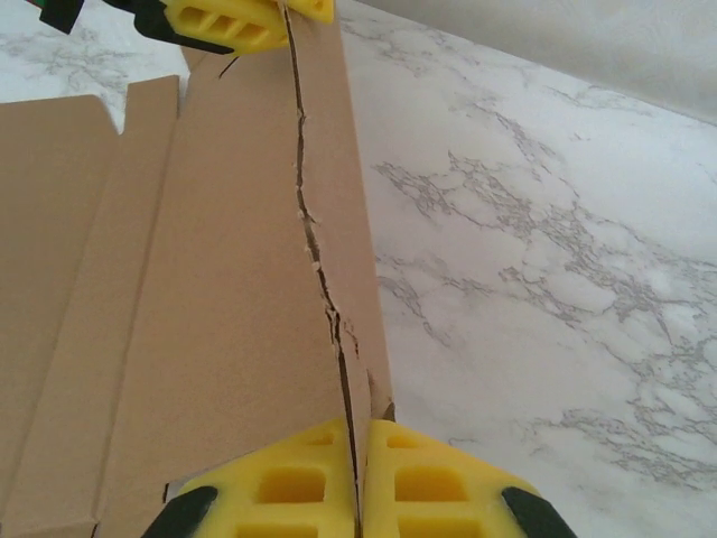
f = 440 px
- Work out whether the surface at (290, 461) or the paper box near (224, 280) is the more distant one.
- The paper box near (224, 280)
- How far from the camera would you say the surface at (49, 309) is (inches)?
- 10.6 in
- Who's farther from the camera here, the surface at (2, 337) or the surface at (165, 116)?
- The surface at (165, 116)
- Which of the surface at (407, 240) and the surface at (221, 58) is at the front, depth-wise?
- The surface at (407, 240)
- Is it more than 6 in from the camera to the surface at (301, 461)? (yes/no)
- No
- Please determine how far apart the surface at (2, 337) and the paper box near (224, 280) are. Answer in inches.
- 5.5 in
